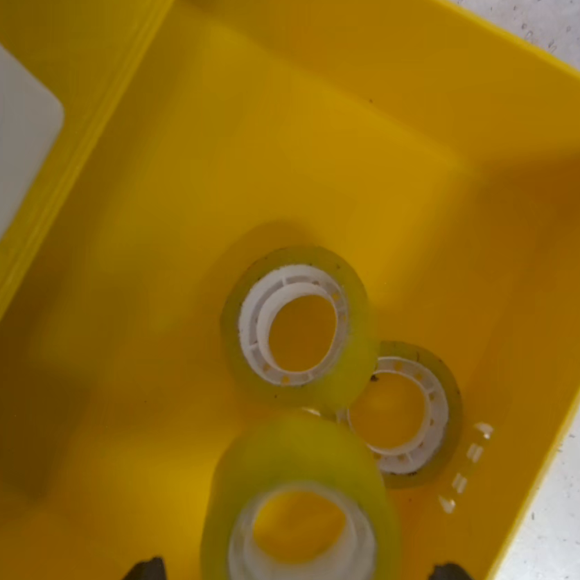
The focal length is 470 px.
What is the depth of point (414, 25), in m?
0.122
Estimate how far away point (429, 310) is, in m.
0.165
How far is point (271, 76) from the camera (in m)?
0.171
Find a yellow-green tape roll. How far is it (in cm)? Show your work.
Position in the image: (296, 271)
Edge pixels: (222, 328), (374, 328)
Size in pixels = 374 - 222 = 152 px
Actual size ≈ 4.7 cm
Distance = focal length · actual size / size in pixels = 470 · 4.7 / 152 = 14.5 cm
